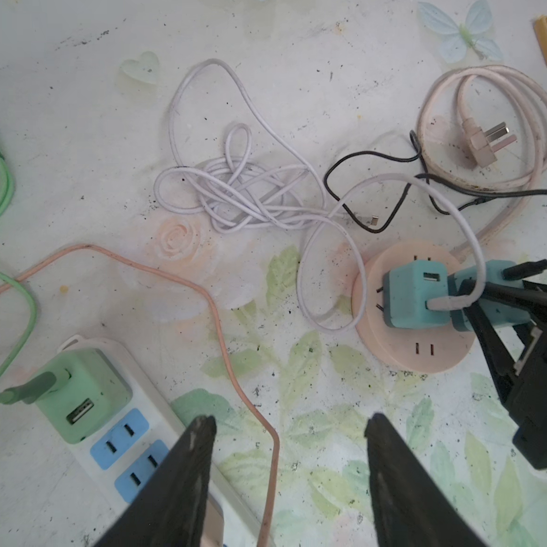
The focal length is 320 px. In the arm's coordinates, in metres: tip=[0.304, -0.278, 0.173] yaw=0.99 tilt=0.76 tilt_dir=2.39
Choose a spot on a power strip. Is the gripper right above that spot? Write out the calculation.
Power strip: at (125, 450)
Spot straight below the gripper: (255, 386)
Gap right in the picture ≈ -0.081 m
Gap up in the picture ≈ -0.031 m
Picture right, in the arm's axes = (cos(yaw), sin(yaw)) = (cos(0.99), sin(0.99)) = (0.549, 0.836)
Picture up, in the arm's axes = (-sin(yaw), cos(yaw)) = (-0.836, 0.549)
Move = gap right × picture right + gap up × picture up = -0.081 × (0.549, 0.836) + (-0.031) × (-0.836, 0.549) = (-0.019, -0.085) m
Target = tip + move = (0.304, -0.278) + (-0.019, -0.085) = (0.285, -0.363) m
Distance to move = √((-0.019)² + (-0.085)²) = 0.087 m
Lined up (within 0.02 m)? 0.087 ≥ 0.02, so no
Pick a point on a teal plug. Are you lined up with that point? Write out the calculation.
Teal plug: at (416, 281)
Spot straight below the gripper: (255, 386)
Gap right in the picture ≈ 0.104 m
Gap up in the picture ≈ 0.067 m
Picture right, in the arm's axes = (cos(yaw), sin(yaw)) = (cos(0.99), sin(0.99)) = (0.549, 0.836)
Picture up, in the arm's axes = (-sin(yaw), cos(yaw)) = (-0.836, 0.549)
Move = gap right × picture right + gap up × picture up = 0.104 × (0.549, 0.836) + 0.067 × (-0.836, 0.549) = (0.001, 0.124) m
Target = tip + move = (0.304, -0.278) + (0.001, 0.124) = (0.305, -0.154) m
Distance to move = √(0.001² + 0.124²) = 0.124 m
Lined up (within 0.02 m)? 0.124 ≥ 0.02, so no
